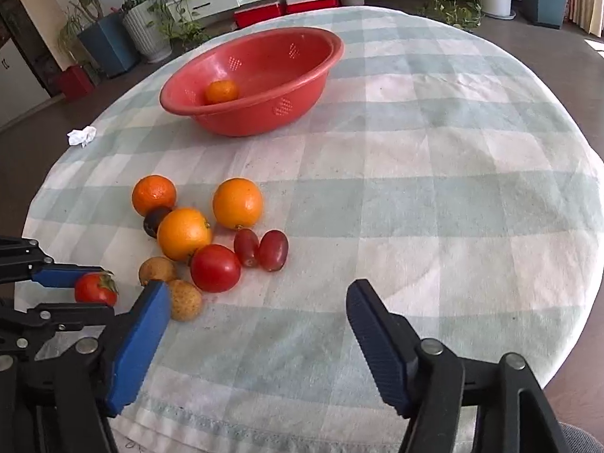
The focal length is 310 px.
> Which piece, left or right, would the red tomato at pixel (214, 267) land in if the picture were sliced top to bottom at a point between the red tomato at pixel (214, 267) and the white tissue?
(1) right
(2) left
(1)
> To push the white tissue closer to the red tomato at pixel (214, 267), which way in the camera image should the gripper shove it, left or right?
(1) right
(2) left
(1)
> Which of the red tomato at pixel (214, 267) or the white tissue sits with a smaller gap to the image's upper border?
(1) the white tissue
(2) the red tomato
(1)
